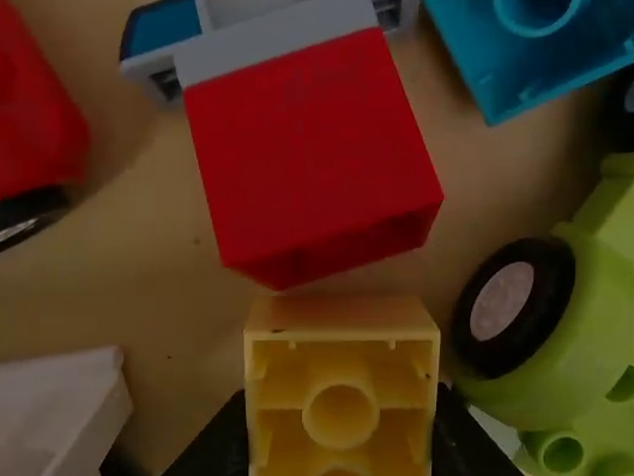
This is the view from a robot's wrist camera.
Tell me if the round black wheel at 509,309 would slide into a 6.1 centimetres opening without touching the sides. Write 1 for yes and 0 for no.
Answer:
1
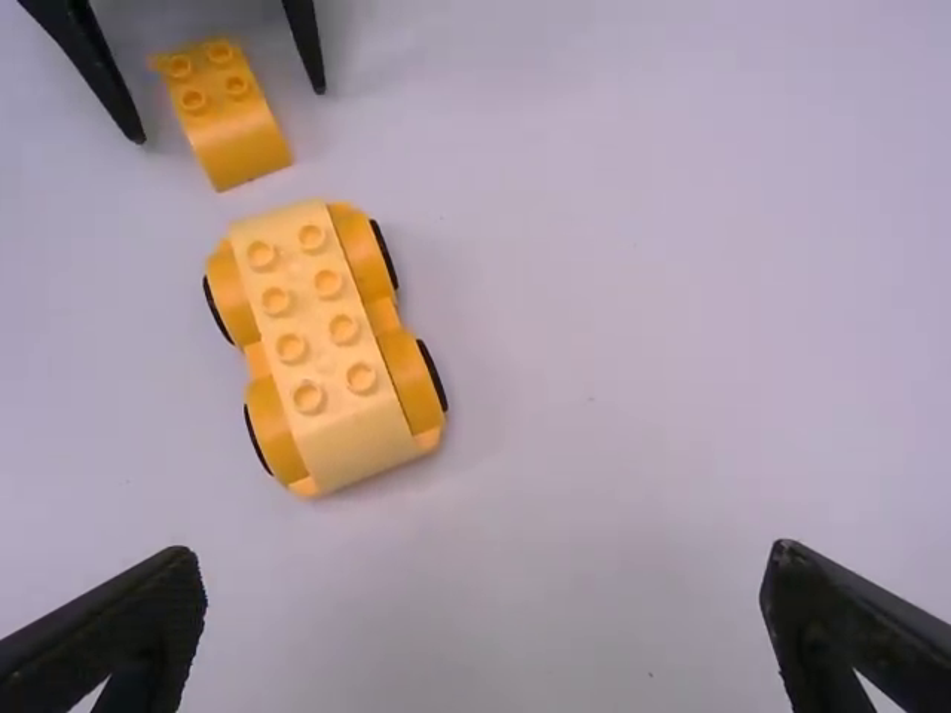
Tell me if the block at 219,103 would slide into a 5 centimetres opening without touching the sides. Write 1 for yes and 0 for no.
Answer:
1
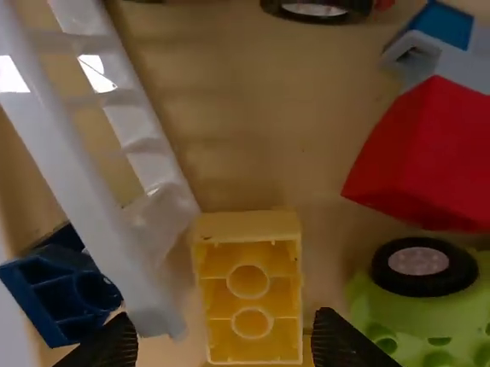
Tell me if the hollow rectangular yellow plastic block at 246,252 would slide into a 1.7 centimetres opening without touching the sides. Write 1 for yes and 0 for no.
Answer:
0
